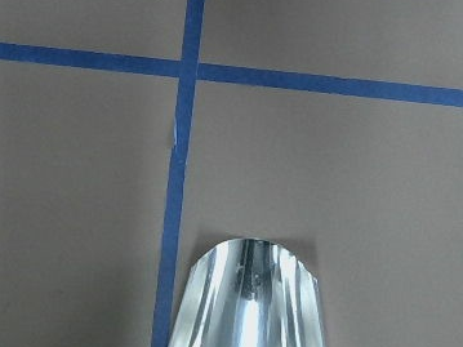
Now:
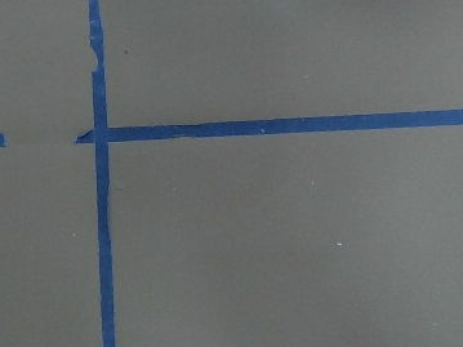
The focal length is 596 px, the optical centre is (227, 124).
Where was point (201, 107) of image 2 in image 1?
out of view
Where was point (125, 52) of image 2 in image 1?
out of view
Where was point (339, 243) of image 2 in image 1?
out of view
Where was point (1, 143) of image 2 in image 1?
out of view
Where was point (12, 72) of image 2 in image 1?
out of view
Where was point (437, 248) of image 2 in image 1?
out of view
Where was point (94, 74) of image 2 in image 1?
out of view
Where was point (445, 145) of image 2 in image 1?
out of view
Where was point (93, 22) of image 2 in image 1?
out of view
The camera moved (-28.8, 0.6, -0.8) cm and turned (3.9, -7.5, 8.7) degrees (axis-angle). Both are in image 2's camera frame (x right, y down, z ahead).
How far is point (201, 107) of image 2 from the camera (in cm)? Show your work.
Same point in image 1: out of view, so can't triangulate
Depth ≈ 40.5 cm
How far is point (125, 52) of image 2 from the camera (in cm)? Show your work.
Same point in image 1: out of view, so can't triangulate
Depth ≈ 41.3 cm
